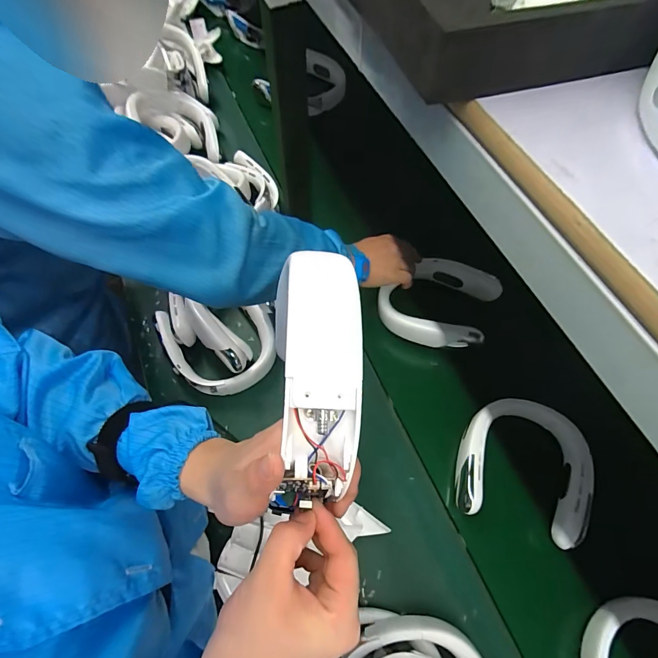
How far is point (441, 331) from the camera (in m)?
0.664
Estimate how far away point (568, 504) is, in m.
0.555
